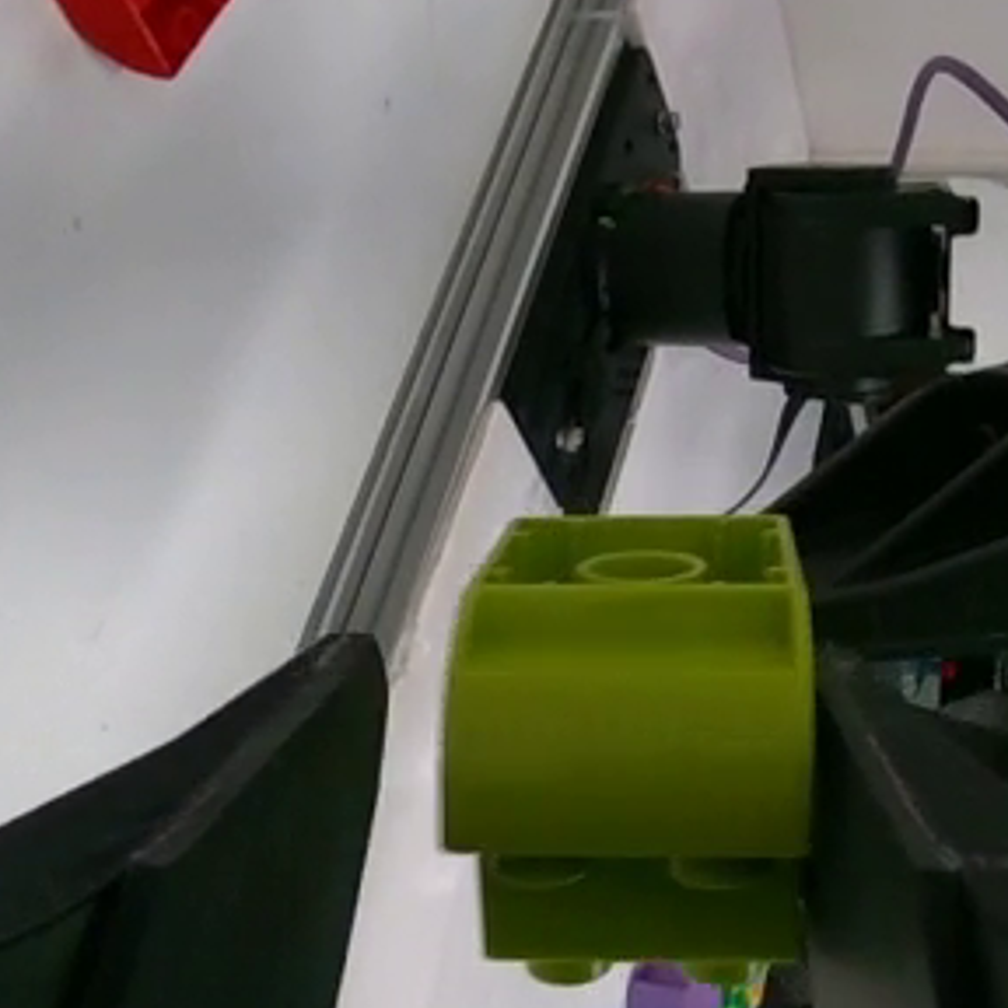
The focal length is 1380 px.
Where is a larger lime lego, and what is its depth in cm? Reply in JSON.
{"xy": [631, 684], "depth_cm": 12.1}
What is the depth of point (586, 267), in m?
0.54
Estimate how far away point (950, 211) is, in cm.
48.0
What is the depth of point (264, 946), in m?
0.10
